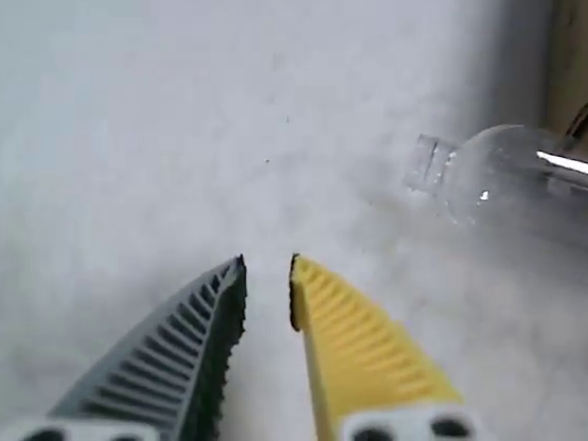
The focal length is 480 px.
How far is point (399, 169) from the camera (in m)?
0.19
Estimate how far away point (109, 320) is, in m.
0.15
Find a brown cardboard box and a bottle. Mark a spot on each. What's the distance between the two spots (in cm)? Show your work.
Brown cardboard box: pixel (582, 83), depth ≈ 16.6 cm
Bottle: pixel (516, 180), depth ≈ 17.4 cm
Difference in the image plane ≈ 3.9 cm
Depth difference = 17.4 − 16.6 = 0.8 cm
Total distance = √(difference in the image plane² + depth difference²) = √(3.9² + 0.8²) = 4.0 cm
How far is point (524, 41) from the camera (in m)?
0.23
